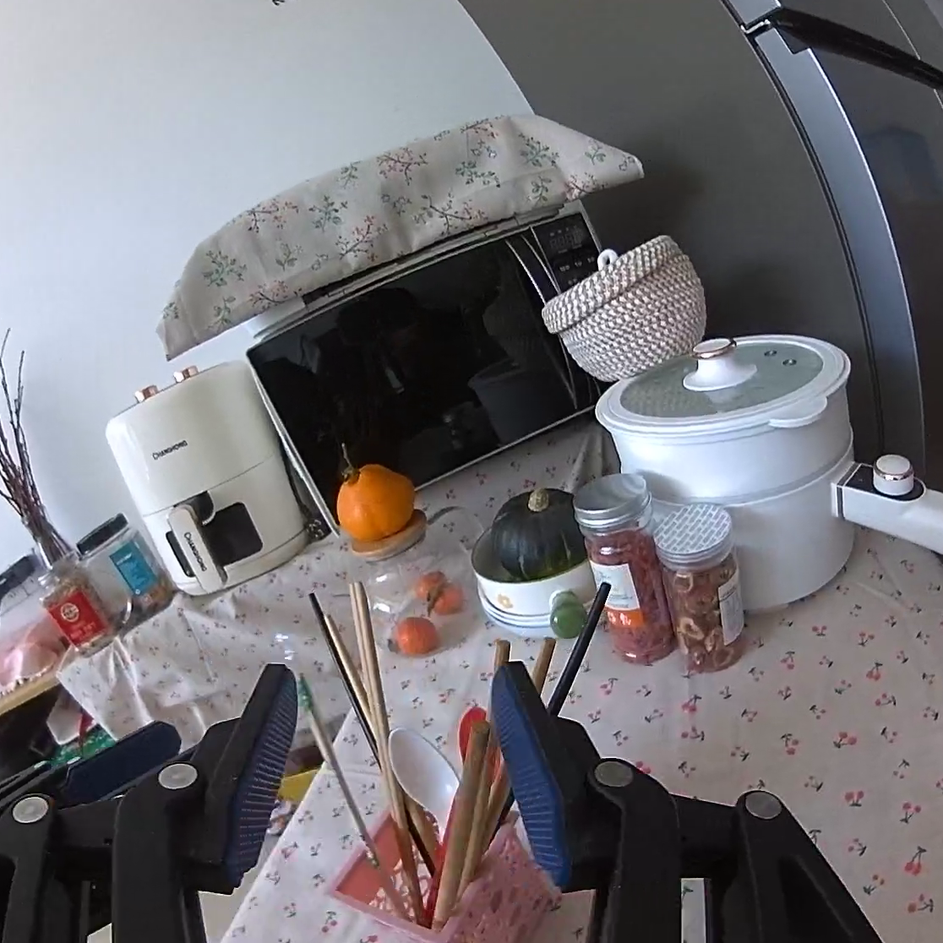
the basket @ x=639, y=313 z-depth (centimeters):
39.2
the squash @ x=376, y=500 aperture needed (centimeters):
7.5
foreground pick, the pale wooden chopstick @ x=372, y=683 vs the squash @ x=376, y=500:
pale wooden chopstick
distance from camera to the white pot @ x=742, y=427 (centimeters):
27.9
